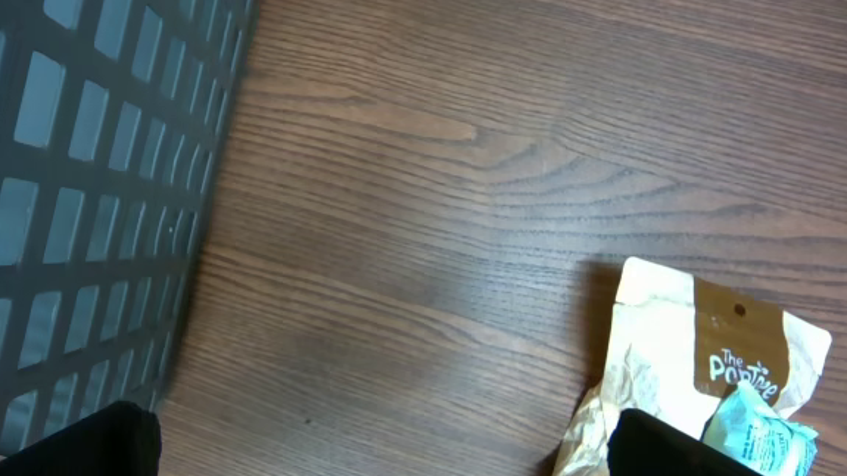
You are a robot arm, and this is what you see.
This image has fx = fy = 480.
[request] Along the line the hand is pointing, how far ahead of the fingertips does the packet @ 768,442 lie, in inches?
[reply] Roughly 4.0 inches ahead of the tips.
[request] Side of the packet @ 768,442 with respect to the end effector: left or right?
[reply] Right!
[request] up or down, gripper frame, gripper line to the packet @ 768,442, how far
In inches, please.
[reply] Around 4.5 inches down, I think.
